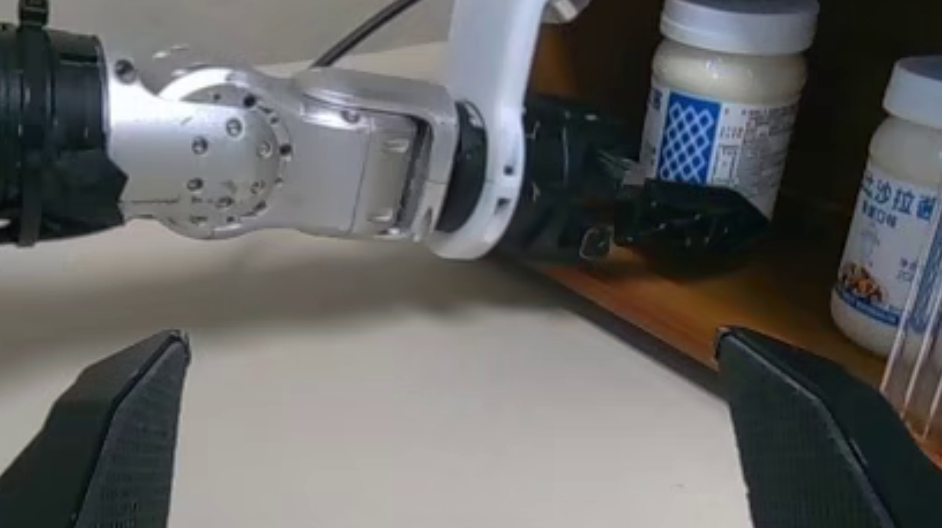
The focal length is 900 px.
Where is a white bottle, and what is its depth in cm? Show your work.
Location: (728, 61)
Endpoints: (654, 77), (794, 105)
Apparent size = sqrt((794 - 654)^2 + (105 - 77)^2) = 143 px
True size: about 5.1 cm
Distance from the camera = focal length * true size / apparent size = 900 * 5.1 / 143 = 32.1 cm
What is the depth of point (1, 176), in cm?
24.3
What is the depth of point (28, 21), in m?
0.25
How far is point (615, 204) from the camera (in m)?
0.33
